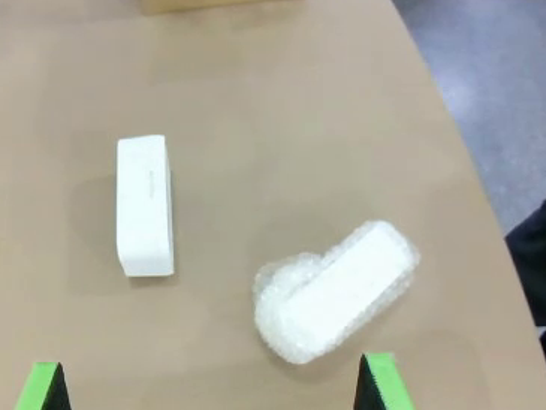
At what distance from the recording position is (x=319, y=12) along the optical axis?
750 millimetres

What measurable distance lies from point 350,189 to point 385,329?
0.532ft

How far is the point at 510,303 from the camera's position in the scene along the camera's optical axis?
54.9 cm

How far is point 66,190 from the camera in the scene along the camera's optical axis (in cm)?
57.5

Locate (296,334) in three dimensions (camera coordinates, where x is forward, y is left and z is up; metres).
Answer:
(0.435, -0.021, -0.104)

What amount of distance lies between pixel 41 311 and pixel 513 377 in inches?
19.12

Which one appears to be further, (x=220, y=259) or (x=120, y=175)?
(x=220, y=259)

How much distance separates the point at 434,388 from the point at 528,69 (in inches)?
78.41

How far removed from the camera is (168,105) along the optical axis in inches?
25.42

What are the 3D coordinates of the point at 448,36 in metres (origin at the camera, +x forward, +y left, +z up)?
(2.129, -0.738, 0.692)

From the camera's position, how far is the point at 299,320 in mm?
438

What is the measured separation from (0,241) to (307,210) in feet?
1.096

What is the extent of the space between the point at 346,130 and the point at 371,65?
0.123 metres

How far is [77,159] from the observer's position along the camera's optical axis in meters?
0.597

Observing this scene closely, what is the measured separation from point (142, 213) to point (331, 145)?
0.246 m

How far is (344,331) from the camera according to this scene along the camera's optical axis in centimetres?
44.7

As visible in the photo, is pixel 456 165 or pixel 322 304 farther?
pixel 456 165

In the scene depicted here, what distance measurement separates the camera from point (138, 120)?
2.069 ft

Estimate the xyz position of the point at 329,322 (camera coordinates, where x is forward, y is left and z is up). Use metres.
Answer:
(0.442, -0.048, -0.096)

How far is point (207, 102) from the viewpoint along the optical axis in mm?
651

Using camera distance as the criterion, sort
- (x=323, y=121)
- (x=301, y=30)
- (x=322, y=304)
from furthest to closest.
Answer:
(x=301, y=30) > (x=323, y=121) > (x=322, y=304)

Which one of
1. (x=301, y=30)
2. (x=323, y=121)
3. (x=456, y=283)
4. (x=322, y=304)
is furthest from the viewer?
(x=301, y=30)
